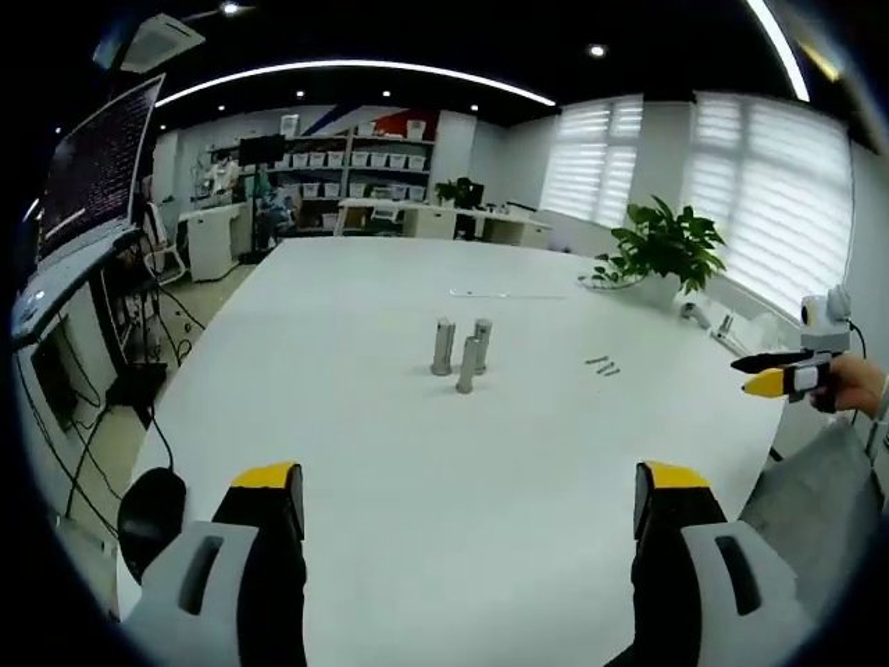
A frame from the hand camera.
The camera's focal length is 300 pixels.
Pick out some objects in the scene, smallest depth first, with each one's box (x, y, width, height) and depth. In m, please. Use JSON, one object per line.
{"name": "metal cylinder", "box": [456, 336, 23, 59], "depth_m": 0.273}
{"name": "metal cylinder", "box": [474, 318, 18, 57], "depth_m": 0.287}
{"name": "metal cylinder", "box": [431, 318, 25, 59], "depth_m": 0.295}
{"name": "white window blind", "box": [540, 96, 103, 132], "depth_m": 2.418}

